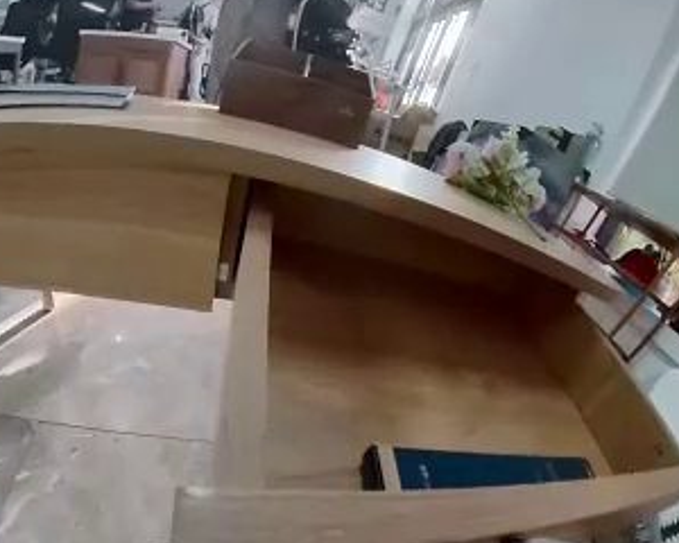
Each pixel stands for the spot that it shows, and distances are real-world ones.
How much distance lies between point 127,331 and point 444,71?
4417 mm

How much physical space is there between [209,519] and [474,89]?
11.649 feet

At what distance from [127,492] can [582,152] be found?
220.1cm

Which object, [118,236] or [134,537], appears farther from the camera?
[134,537]

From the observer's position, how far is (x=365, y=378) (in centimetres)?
21.9

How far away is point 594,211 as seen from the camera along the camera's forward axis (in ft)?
5.428

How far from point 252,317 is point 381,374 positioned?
12.1cm

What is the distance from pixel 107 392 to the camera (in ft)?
1.591

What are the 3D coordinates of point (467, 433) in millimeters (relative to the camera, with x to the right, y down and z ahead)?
(89, 107, 205)

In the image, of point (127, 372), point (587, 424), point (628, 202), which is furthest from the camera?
point (628, 202)

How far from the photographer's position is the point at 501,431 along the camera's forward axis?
0.217 meters

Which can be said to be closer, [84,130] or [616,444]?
[84,130]

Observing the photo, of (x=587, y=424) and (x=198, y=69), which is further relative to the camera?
(x=198, y=69)

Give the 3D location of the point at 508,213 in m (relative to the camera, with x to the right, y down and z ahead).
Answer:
(0.245, -0.094, 0.489)

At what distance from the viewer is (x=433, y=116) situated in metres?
3.436

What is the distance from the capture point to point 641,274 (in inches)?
50.27

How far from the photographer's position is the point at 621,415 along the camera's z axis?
233 millimetres

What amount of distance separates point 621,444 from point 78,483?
2.086 ft

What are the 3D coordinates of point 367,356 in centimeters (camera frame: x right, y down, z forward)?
(2.1, 6.0, 23.9)

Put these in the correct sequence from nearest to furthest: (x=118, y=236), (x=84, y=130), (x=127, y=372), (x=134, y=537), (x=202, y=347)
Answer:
(x=84, y=130) < (x=118, y=236) < (x=134, y=537) < (x=127, y=372) < (x=202, y=347)

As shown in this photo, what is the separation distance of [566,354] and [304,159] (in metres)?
0.314

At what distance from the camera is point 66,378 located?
48.0 cm

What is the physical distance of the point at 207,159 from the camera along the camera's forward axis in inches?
7.35
